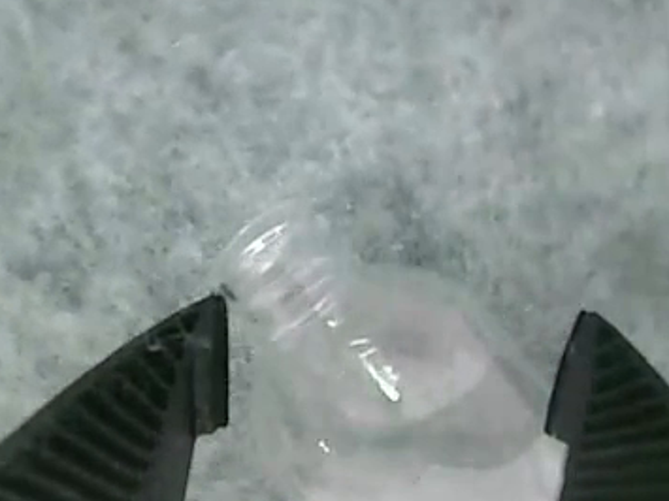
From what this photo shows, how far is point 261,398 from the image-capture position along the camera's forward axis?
0.164 meters

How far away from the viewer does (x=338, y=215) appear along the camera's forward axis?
150 mm

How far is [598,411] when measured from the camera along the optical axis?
10.7 cm

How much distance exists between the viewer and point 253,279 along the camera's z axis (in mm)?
152

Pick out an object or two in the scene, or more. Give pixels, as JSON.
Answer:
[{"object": "uncapped bottle", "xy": [389, 394]}]

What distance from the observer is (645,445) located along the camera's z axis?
10.1cm

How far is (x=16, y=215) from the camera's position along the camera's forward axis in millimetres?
145

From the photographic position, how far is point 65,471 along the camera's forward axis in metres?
0.097

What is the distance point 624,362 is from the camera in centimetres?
11.6
